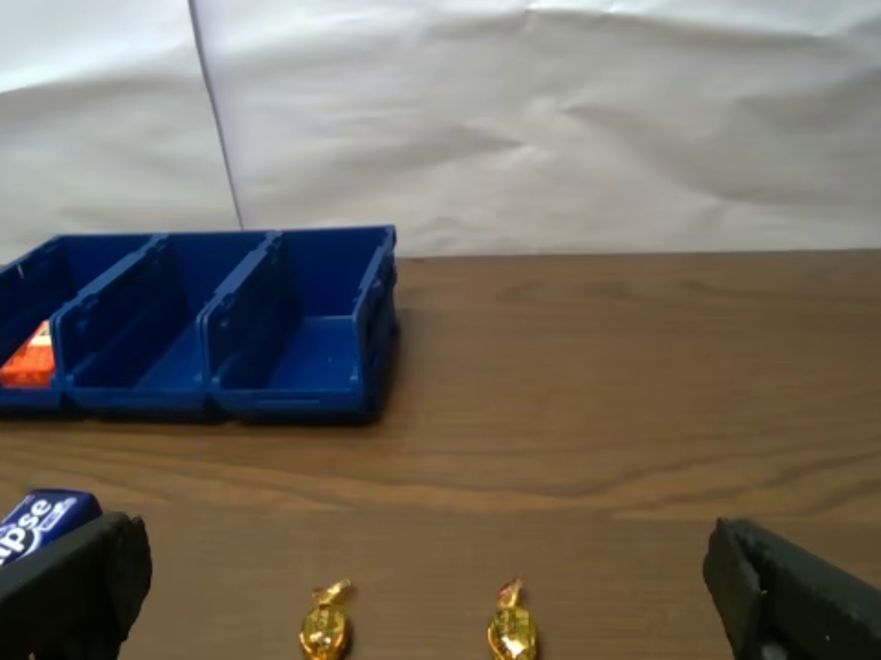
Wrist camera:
Lining up with the gold candy at (512, 635) — what's the left/right and up/down move for the gripper? Round it. Answer in a sentence.
Aiming the tool tip at the gold candy at (512, 635) without moving forward requires 3cm right and 16cm down.
Exercise: find the lateral displacement from the fingertips to the blue candy pack. Round it. Answer in a sentence.
In the left-right direction, the blue candy pack is displaced from the claw by 20cm left.
After a 8.4cm push forward along its pointing axis, is the end effector still shy of the blue candy pack?
Yes
